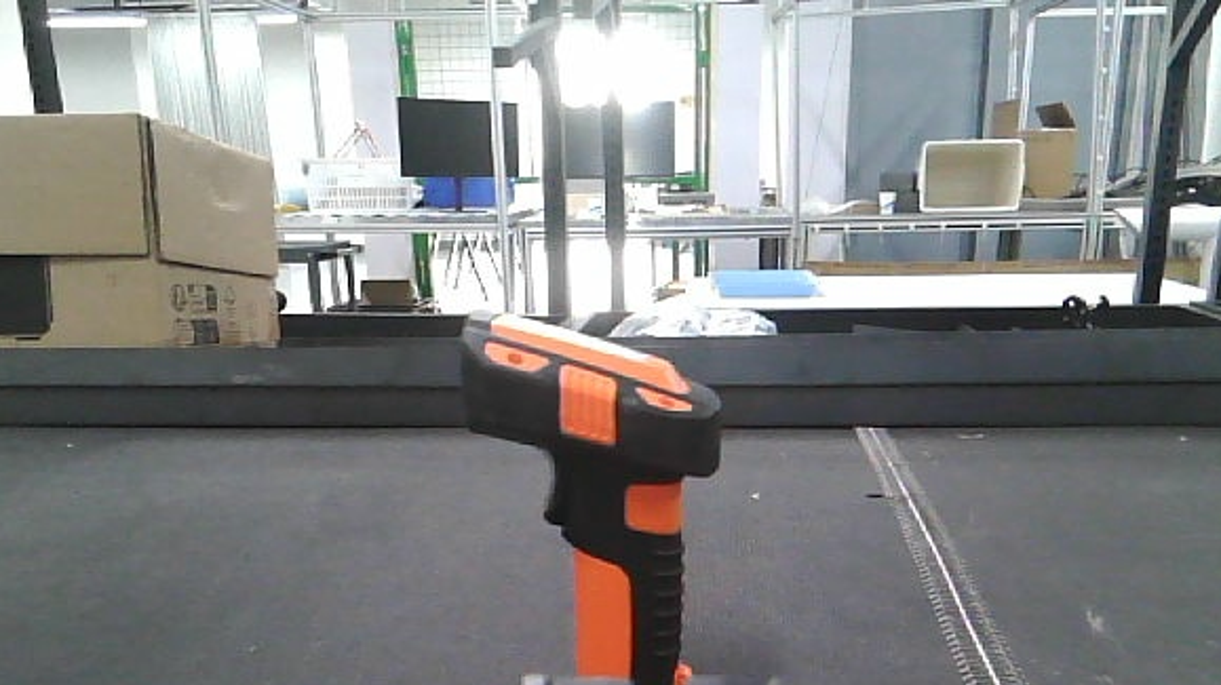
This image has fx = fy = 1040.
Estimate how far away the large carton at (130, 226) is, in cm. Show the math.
Physical size ≈ 21.5 cm
Opposite edges: (130, 114), (130, 344)
Size in pixels = 344 - 114 = 230 px
Distance from the camera = focal length × physical size / size in pixels = 1040 × 21.5 / 230 = 97.2 cm
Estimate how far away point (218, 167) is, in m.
1.133
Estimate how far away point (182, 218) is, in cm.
106.1
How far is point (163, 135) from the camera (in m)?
1.026
